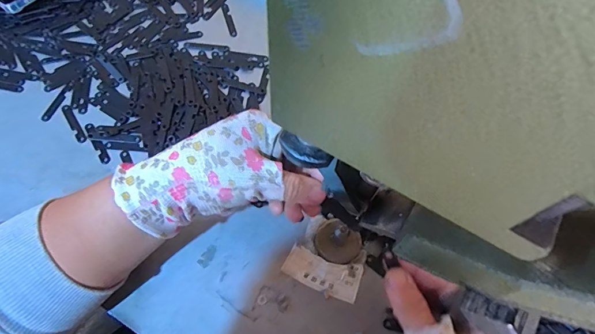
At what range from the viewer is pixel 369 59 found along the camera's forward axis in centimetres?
8.3

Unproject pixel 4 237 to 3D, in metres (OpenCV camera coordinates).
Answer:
(-0.203, 0.049, 0.261)

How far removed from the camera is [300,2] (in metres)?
0.080

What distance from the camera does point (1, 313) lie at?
0.251 m

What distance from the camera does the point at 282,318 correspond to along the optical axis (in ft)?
1.045

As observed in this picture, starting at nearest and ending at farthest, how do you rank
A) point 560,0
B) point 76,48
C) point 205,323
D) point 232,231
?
point 560,0 < point 205,323 < point 232,231 < point 76,48

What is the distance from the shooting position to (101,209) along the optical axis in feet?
0.832

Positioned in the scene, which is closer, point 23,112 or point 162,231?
point 162,231

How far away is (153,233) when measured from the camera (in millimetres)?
269

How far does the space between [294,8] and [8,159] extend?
0.402m

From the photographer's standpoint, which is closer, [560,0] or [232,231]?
[560,0]

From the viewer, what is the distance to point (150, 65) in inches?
16.49

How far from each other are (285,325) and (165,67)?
11.69 inches

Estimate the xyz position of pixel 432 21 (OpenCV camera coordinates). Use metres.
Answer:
(0.024, -0.026, 0.067)

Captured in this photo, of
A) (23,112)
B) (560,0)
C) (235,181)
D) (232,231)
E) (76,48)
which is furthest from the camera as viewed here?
(76,48)

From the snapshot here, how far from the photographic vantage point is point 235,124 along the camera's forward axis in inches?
10.48

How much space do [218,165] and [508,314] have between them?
0.590 feet

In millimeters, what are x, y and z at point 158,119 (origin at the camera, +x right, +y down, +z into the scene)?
(-143, -49, 387)

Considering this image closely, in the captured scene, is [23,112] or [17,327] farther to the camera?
[23,112]

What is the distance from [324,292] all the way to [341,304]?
17 mm

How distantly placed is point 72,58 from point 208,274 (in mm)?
295

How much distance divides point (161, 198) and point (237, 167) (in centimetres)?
5.6

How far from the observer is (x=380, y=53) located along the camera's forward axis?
79mm
